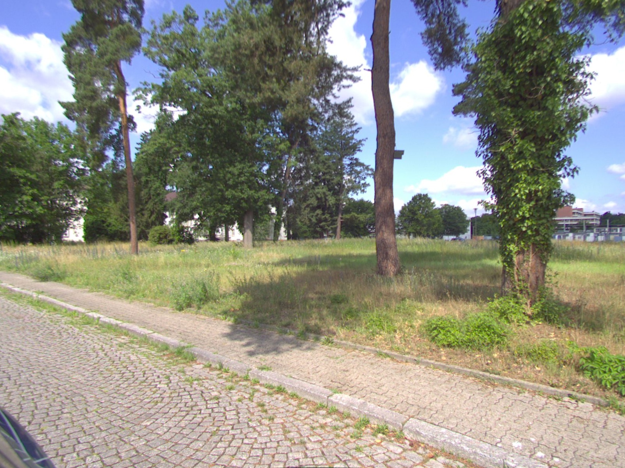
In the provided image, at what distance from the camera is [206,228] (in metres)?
66.2

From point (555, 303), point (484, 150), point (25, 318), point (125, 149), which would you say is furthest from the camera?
point (125, 149)

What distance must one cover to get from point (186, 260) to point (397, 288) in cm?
1504

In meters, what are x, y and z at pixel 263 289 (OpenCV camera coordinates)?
(-1.03, 1.16, 8.28)

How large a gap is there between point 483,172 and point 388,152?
241 inches

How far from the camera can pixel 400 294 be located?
8214mm

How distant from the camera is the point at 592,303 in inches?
240

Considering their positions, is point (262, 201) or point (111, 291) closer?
point (111, 291)

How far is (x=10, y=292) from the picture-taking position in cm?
1260

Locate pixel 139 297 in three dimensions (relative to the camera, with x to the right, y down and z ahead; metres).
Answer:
(-4.14, 1.48, 9.41)

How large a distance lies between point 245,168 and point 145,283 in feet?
101

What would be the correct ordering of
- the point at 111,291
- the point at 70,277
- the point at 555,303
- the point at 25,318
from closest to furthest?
the point at 555,303, the point at 25,318, the point at 111,291, the point at 70,277

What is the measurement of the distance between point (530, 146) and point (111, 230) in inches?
3087

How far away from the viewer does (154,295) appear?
9225 millimetres

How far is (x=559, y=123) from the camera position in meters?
5.04

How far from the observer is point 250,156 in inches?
1608

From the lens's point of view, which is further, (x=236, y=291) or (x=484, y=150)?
(x=236, y=291)

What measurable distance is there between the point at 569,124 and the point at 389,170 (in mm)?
6934

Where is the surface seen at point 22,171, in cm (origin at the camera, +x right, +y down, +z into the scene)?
(-3032, -637, 4114)

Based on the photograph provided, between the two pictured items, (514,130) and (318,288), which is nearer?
(514,130)

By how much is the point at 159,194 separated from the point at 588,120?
73900mm

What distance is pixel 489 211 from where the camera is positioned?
5963 millimetres

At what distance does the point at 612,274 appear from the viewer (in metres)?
10.8
